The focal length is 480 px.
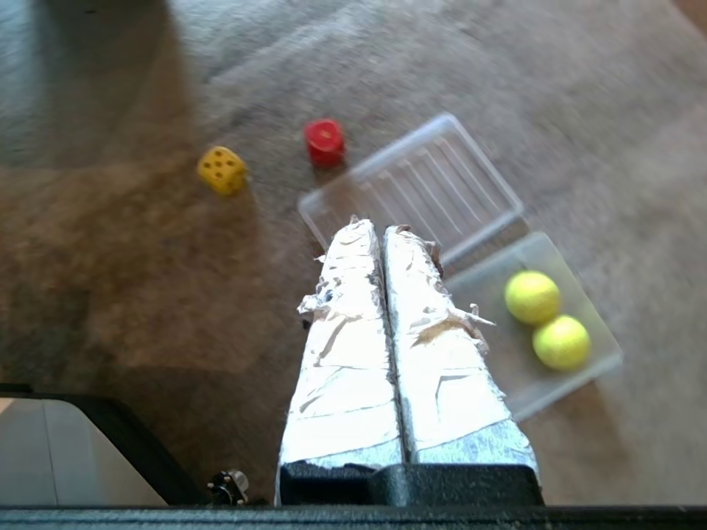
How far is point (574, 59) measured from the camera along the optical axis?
2.455ft

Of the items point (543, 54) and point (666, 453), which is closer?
point (666, 453)

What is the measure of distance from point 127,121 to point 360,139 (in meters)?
0.35

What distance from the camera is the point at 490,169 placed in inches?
27.32

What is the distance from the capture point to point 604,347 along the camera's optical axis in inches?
23.27

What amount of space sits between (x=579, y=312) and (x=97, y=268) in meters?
0.65

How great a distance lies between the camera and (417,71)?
0.73 metres

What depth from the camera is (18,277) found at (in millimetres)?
643

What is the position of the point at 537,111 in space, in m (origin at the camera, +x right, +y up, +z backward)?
(0.278, 0.231, -0.725)

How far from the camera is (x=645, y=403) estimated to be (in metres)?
0.64

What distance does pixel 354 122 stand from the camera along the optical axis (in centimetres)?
71.2

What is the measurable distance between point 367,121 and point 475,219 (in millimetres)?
216

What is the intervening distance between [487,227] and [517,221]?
0.05 metres

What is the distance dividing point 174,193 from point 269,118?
179 mm

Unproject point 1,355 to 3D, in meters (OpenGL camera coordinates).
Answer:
(-0.473, -0.121, -0.619)

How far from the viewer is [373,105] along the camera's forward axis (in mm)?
719

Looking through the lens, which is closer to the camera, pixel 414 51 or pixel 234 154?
pixel 234 154

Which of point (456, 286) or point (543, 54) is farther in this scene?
point (543, 54)

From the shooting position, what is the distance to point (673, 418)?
0.63 meters

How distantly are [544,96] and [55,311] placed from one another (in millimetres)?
774

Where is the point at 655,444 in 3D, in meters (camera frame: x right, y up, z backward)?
(0.392, -0.233, -0.624)
